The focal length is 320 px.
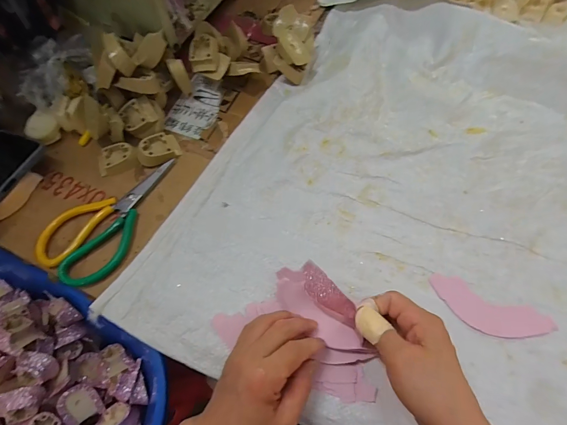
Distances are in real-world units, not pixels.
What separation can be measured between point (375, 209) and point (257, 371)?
0.24m

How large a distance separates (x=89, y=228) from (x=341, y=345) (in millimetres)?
327

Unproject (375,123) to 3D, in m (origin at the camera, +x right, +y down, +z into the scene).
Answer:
(0.132, -0.128, 0.455)

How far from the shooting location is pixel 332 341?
324 mm

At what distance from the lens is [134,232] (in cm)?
39.2

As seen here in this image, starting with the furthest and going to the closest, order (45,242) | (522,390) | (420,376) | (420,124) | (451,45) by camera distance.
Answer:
(451,45), (420,124), (45,242), (522,390), (420,376)

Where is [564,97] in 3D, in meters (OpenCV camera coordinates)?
(0.404, -0.165, 0.457)

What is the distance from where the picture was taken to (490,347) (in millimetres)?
330

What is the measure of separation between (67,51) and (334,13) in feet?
1.42

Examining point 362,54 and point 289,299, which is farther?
point 362,54

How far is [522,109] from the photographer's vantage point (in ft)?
1.51

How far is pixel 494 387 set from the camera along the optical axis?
31.4cm

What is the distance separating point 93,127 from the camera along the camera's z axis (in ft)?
1.40

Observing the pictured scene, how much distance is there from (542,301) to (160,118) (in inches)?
20.54

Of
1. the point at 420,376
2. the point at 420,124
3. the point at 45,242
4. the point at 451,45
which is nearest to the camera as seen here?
the point at 420,376

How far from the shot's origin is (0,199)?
0.39 metres

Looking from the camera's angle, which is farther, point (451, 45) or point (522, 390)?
point (451, 45)

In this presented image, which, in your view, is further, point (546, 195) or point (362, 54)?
point (362, 54)

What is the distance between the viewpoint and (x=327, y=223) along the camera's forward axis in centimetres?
40.1

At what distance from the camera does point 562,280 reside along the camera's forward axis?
356 mm

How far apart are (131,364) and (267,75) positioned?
18.47 inches

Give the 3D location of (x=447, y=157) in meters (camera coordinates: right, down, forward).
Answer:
(0.221, -0.074, 0.425)

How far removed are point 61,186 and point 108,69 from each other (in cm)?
17.0
